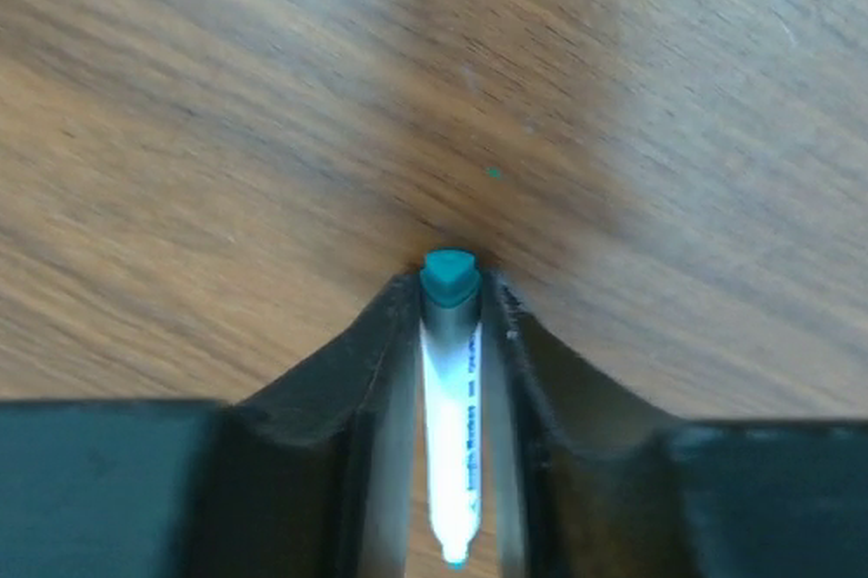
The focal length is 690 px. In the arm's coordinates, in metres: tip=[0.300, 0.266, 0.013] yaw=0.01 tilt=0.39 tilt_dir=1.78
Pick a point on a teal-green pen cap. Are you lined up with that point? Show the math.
Teal-green pen cap: at (450, 276)
Where the gripper would land: (448, 283)
Error right in the picture ≈ 0.001 m
Error up in the picture ≈ 0.008 m
Picture right, in the arm's axes = (cos(yaw), sin(yaw)) = (cos(0.01), sin(0.01)) = (1.000, 0.010)
Picture up, in the arm's axes = (-sin(yaw), cos(yaw)) = (-0.010, 1.000)
Move = error right · picture right + error up · picture up = 0.001 · (1.000, 0.010) + 0.008 · (-0.010, 1.000) = (0.001, 0.008) m
Target = tip + move = (0.300, 0.266) + (0.001, 0.008) = (0.301, 0.274) m
Length of the move = √(0.001² + 0.008²) = 0.008 m
Lined up (within 0.02 m)? 0.008 < 0.02, so yes
